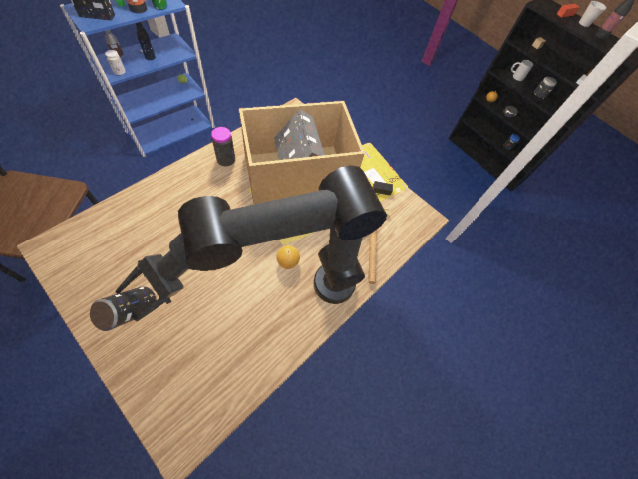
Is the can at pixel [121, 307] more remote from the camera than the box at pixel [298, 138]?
no
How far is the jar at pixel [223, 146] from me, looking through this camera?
120.0 cm, roughly.
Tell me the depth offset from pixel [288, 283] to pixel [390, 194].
Estimated 21.8 cm.
